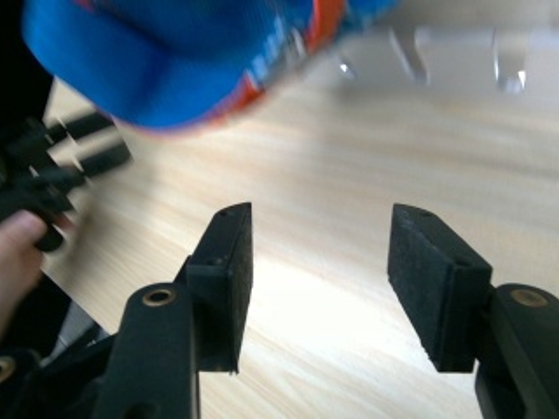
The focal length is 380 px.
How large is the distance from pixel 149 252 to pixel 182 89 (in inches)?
8.85

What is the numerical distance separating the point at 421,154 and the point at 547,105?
0.06 meters

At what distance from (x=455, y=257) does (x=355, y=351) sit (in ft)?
0.51

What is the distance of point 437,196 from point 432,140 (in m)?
0.03

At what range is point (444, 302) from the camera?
2.82 inches

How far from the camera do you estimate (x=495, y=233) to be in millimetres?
177

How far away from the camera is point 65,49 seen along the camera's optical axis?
130 mm

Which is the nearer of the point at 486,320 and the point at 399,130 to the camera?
the point at 486,320

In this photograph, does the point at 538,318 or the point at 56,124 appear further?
the point at 56,124

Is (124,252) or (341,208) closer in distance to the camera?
(341,208)

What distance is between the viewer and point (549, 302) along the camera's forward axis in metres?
0.07

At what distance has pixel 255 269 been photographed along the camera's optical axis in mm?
260

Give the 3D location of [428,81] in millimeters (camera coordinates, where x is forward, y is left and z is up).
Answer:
(180, -72, 62)

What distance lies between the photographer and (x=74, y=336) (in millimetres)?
1412

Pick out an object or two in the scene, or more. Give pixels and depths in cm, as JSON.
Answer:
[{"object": "blue bag", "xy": [184, 53], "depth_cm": 14.0}]

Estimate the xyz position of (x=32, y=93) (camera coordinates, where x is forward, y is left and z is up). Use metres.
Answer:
(1.027, 0.661, 0.311)

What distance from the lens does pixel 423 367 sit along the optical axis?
187mm

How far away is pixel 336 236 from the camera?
0.743ft
